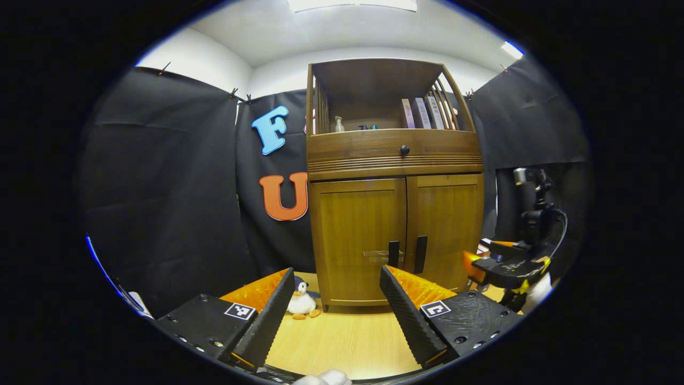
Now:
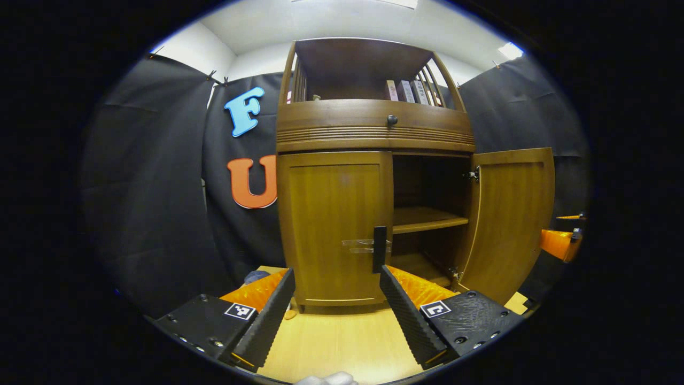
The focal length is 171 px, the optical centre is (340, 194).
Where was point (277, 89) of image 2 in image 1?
[299, 108]
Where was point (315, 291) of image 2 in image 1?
[339, 293]
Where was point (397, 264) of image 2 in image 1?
[414, 271]
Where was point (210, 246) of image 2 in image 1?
[243, 254]
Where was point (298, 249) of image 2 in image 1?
[327, 259]
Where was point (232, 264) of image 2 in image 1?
[261, 269]
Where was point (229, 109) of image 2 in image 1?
[256, 127]
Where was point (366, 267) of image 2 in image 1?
hidden
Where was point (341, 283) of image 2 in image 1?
[361, 287]
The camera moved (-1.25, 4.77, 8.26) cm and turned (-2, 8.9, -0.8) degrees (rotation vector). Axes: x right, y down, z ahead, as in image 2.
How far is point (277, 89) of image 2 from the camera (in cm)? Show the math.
Same point in image 1: (299, 108)
Lens distortion: too large to triangulate
Estimated depth ≈ 76.0 cm
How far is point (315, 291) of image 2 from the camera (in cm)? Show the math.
Same point in image 1: (339, 293)
Lens distortion: too large to triangulate
Estimated depth ≈ 41.3 cm
